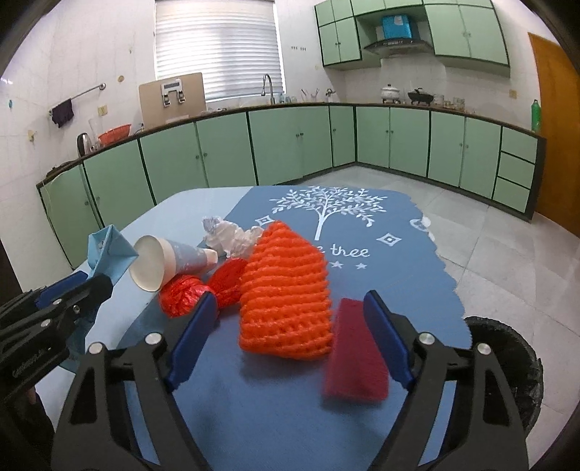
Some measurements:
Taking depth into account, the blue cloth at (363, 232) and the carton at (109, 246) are 287 millimetres apart.
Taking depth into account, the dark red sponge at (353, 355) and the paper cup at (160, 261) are 171 millimetres apart.
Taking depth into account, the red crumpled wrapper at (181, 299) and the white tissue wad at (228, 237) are 108 millimetres apart.
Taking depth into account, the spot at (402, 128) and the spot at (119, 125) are 2670 millimetres apart.
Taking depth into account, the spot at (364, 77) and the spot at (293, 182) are 1895 millimetres apart.
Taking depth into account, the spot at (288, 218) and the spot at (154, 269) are 222 millimetres apart.
